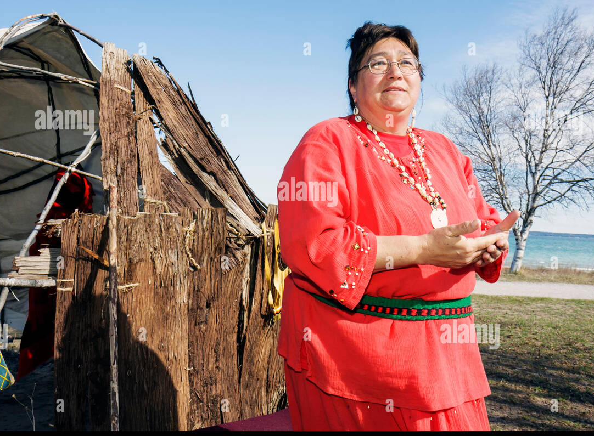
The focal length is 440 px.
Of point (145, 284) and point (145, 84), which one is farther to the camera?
point (145, 84)

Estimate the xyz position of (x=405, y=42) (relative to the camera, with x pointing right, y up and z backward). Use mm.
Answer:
(487, 783, -1956)

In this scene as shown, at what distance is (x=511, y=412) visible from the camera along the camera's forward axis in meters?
4.80

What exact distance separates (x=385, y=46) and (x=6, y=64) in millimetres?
3563

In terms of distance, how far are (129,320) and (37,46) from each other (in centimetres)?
333

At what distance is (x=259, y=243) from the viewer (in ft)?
13.4

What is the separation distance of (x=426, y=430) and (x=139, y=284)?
230 centimetres

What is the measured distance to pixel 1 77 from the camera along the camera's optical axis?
502 centimetres

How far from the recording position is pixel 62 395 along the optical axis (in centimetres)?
324

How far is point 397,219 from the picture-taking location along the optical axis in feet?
5.29

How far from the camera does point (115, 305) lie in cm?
304

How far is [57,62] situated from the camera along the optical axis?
4939 mm

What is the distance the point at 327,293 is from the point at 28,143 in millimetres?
5674

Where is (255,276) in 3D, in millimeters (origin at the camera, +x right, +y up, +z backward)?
(-375, -535, -4035)

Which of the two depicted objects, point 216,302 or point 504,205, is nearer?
point 216,302

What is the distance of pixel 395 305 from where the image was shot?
1622mm

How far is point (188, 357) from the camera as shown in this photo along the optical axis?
3.45 m

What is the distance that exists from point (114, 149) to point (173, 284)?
127 centimetres

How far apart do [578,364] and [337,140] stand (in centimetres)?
668

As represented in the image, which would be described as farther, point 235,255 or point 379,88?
point 235,255

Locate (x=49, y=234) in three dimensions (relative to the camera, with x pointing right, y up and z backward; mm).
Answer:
(-1969, -131, -3571)

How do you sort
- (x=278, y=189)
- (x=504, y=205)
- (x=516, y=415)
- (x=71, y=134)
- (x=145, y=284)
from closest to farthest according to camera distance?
(x=278, y=189) < (x=145, y=284) < (x=516, y=415) < (x=71, y=134) < (x=504, y=205)

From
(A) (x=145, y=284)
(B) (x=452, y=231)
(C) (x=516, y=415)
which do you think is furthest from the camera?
(C) (x=516, y=415)
